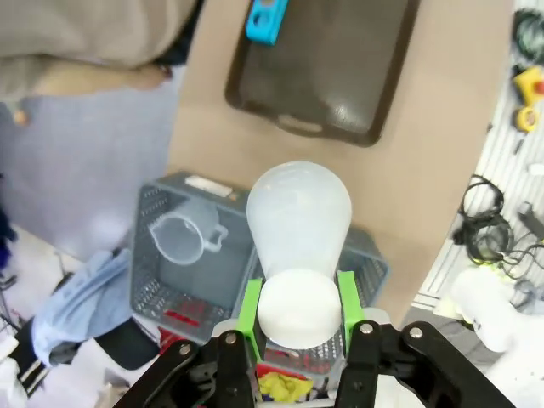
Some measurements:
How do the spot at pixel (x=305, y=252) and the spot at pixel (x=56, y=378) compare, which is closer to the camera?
Depth-wise, of the spot at pixel (x=305, y=252) and the spot at pixel (x=56, y=378), the nearer is the spot at pixel (x=305, y=252).

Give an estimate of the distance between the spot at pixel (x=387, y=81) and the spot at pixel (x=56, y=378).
Going straight from the spot at pixel (x=387, y=81) to the spot at pixel (x=56, y=378) covers 167.0 inches.

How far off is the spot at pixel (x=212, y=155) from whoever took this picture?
The camera is separated from the spot at pixel (x=212, y=155) by 23.1 inches.

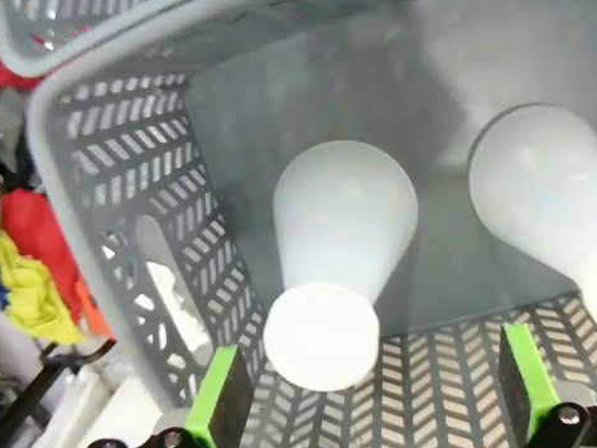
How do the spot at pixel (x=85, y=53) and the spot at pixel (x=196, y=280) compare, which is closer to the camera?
Depth-wise, of the spot at pixel (x=85, y=53) and the spot at pixel (x=196, y=280), the nearer is the spot at pixel (x=85, y=53).

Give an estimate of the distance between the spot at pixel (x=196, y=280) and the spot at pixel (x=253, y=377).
Going straight from the spot at pixel (x=196, y=280) to the spot at pixel (x=253, y=377) covers 3.0 inches.

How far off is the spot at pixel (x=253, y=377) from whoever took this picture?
The camera is separated from the spot at pixel (x=253, y=377) by 10.7 inches.

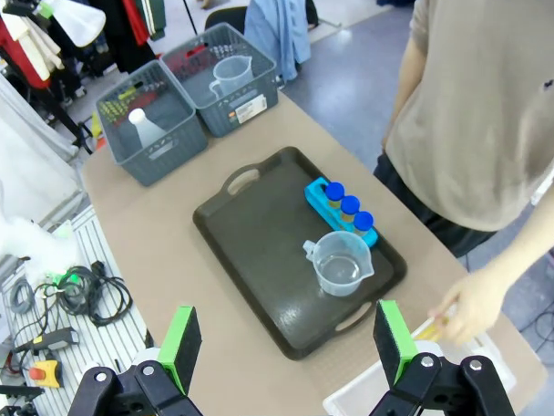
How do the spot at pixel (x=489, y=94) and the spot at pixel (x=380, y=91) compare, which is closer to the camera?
Depth-wise, of the spot at pixel (x=489, y=94) and the spot at pixel (x=380, y=91), the nearer is the spot at pixel (x=489, y=94).

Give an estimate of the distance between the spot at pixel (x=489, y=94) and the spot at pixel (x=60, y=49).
Going straight from the spot at pixel (x=489, y=94) to the spot at pixel (x=60, y=49) covers 77.4 inches.

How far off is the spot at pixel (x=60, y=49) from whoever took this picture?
The camera is separated from the spot at pixel (x=60, y=49) by 55.9 inches.

